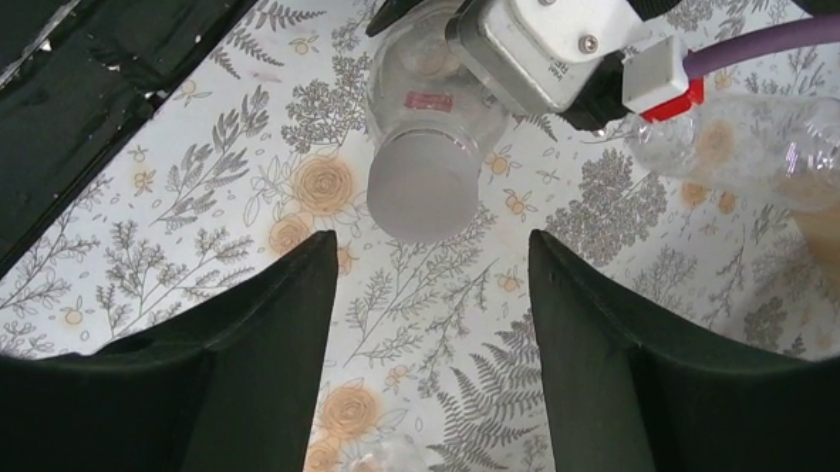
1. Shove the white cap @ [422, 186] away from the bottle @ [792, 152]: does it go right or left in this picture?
left
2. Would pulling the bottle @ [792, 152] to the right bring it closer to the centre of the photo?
no
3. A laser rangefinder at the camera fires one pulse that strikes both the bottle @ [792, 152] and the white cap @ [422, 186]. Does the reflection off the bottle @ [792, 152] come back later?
yes
